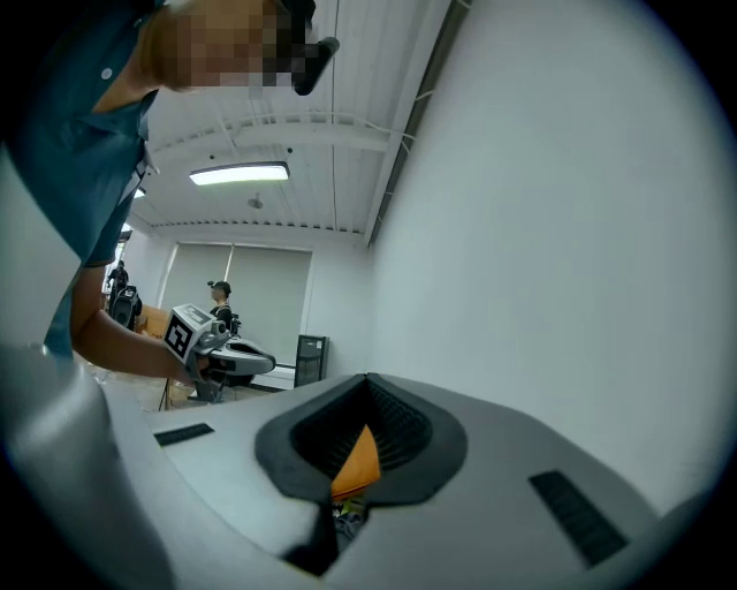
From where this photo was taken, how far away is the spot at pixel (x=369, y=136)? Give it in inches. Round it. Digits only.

45

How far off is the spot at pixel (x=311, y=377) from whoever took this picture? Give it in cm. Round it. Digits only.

209

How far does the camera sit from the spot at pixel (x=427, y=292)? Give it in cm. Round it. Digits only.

88

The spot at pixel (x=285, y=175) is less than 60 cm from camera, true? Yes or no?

no

